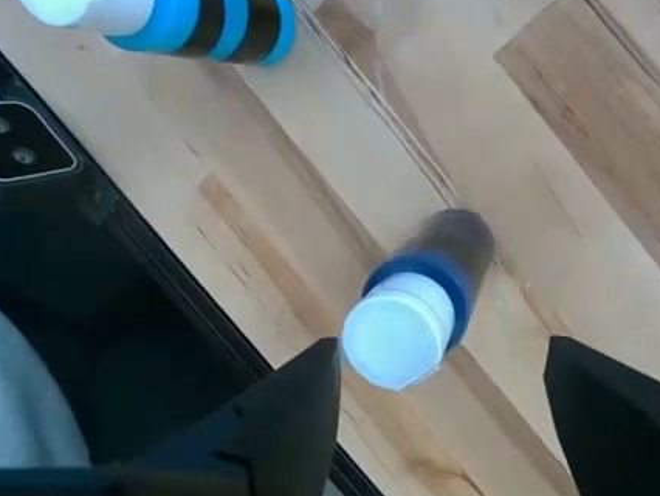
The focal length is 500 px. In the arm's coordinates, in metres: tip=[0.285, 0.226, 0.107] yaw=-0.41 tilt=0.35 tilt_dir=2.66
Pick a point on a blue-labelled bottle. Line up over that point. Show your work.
Blue-labelled bottle: at (409, 313)
Spot straight below the gripper: (520, 231)
Gap right in the picture: about -0.014 m
Gap up in the picture: about 0.002 m
Picture right, in the arm's axes = (cos(yaw), sin(yaw)) = (cos(-0.41), sin(-0.41)) = (0.917, -0.399)
Picture up, in the arm's axes = (-sin(yaw), cos(yaw)) = (0.399, 0.917)
Move = gap right * picture right + gap up * picture up = -0.014 * (0.917, -0.399) + 0.002 * (0.399, 0.917) = (-0.012, 0.007) m
Target = tip + move = (0.285, 0.226) + (-0.012, 0.007) = (0.273, 0.233) m
Length of the move = sqrt((-0.012)^2 + 0.007^2) = 0.014 m
Already lined up (within 0.02 m)? 0.014 < 0.02, so yes
